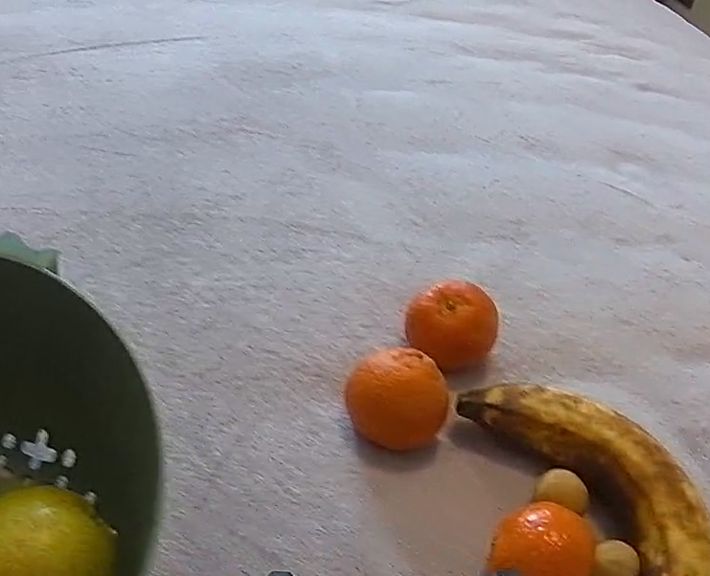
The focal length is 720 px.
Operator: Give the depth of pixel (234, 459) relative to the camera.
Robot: It's about 29.3 centimeters away.
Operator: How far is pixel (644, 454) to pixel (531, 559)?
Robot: I get 7.9 centimeters.
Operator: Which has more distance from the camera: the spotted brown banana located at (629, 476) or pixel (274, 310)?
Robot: That's pixel (274, 310).
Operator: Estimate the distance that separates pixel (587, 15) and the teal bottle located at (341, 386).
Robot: There isn't a teal bottle in this view.
